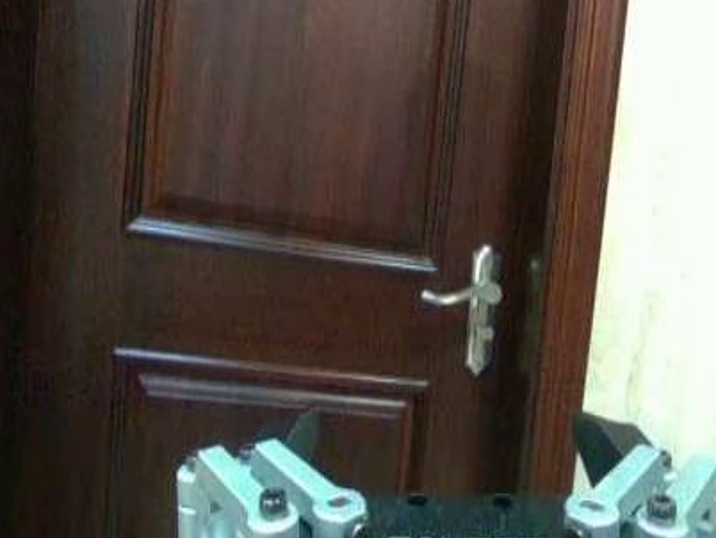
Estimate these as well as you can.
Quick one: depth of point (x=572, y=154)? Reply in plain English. Around 74.5 cm.
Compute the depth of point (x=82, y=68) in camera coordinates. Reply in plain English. About 79.5 cm.
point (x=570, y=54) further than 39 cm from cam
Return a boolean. True
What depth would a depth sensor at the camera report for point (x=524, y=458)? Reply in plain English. It's 79.1 cm away.
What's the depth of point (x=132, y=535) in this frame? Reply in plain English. About 86.4 cm.
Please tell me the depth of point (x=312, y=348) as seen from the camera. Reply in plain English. Point (x=312, y=348) sits about 85.0 cm away.
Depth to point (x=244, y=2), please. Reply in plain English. 80.5 cm from the camera.
